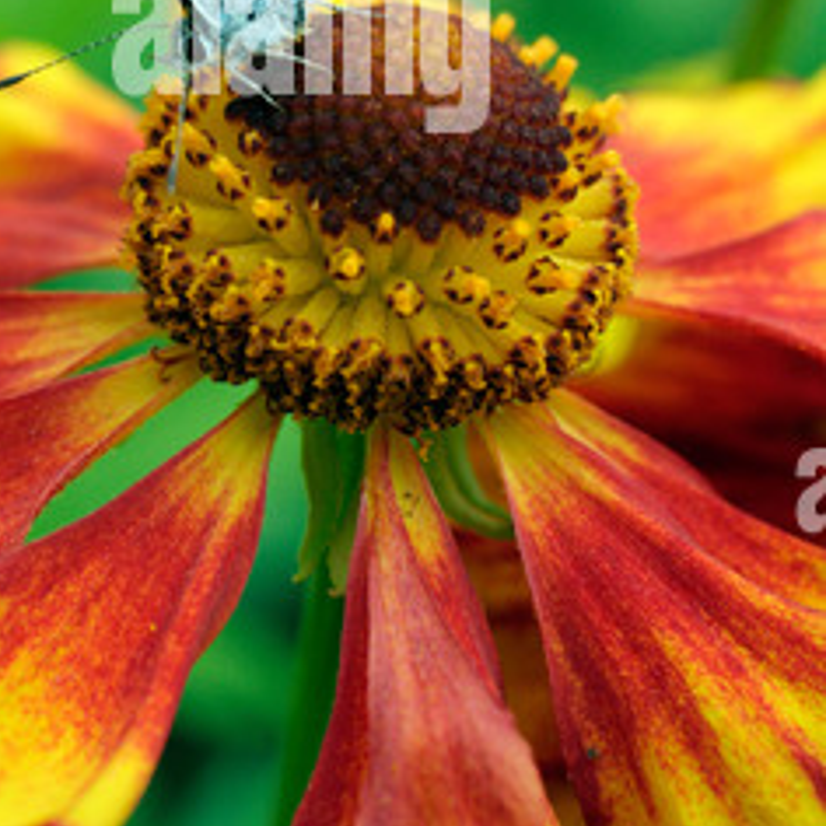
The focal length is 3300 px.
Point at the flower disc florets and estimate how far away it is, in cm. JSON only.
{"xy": [386, 232], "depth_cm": 12.7}
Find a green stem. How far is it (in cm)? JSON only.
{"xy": [309, 691], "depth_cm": 12.6}
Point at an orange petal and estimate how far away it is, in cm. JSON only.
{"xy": [50, 659], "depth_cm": 11.7}
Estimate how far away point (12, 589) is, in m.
0.120
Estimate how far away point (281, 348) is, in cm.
12.5
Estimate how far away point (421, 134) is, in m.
0.130
